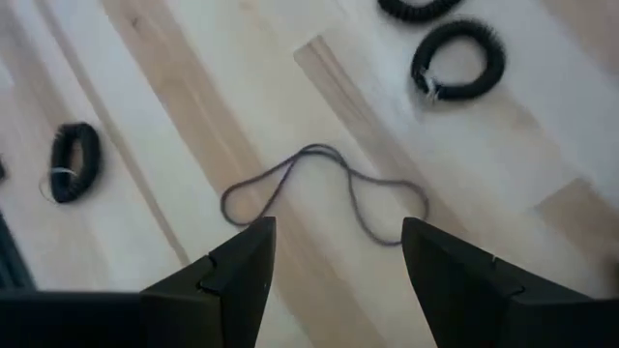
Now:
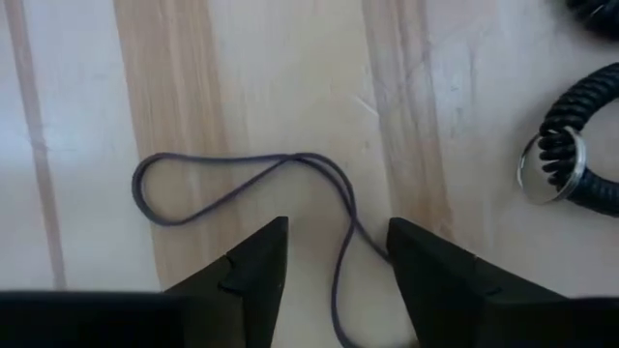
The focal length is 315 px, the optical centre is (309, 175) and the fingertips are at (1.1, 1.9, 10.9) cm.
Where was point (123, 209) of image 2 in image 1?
[219, 227]
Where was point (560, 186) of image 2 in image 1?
[428, 93]
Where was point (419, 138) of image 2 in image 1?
[363, 114]
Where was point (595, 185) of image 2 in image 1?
[447, 90]
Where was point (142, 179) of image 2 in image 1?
[224, 206]
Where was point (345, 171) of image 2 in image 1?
[330, 145]
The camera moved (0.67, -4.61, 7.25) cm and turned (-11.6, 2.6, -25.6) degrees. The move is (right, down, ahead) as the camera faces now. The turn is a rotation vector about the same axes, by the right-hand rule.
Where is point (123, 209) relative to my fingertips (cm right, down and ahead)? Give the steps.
Match in image 1: (219, 227)
Lens distortion: small
Without the rotation = (219, 227) rotated by (11.6, -2.6, 25.6) degrees = (204, 117)
Disparity in y = 117 − 209 = -92 px
Pixels from centre = 117 − 175 = -58 px
Depth = (focal length × move down − pixels from centre × move ahead) / disparity = (315 × (-4.61) − (-58) × 7.25) / (-92) = (-1452.15 − (-420.5)) / (-92) = -1031.65 / (-92) = 11.2 cm
Right of the camera = (x − centre x) × depth / focal length = (123 − 309) × 11.2 / 315 = -6.6 cm
Down from the camera = (y − centre y) × depth / focal length = (209 − 175) × 11.2 / 315 = 1.2 cm
Offset = (right, down, depth) − fingertips = (-6.6, 1.2, 11.2) − (1.1, 1.9, 10.9) = (-7.7, -0.7, 0.3) cm
Between the fingers? no
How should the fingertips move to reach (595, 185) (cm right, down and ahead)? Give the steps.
Match in image 1: (447, 90)
Lens distortion: small
Without the rotation = (447, 90) rotated by (11.6, -2.6, 25.6) degrees = (476, 92)
Disparity in x = 476 − 595 = -119 px
Pixels from centre = 476 − 309 = 167 px
Depth = (focal length × move right − pixels from centre × move ahead) / disparity = (315 × 0.67 − 167 × 7.25) / (-119) = (211.05 − 1210.75) / (-119) = -999.7 / (-119) = 8.4 cm
Right of the camera = (x − centre x) × depth / focal length = (595 − 309) × 8.4 / 315 = 7.6 cm
Down from the camera = (y − centre y) × depth / focal length = (185 − 175) × 8.4 / 315 = 0.3 cm
Offset = (right, down, depth) − fingertips = (7.6, 0.3, 8.4) − (1.1, 1.9, 10.9) = (6.5, -1.6, -2.5) cm
Between the fingers? no
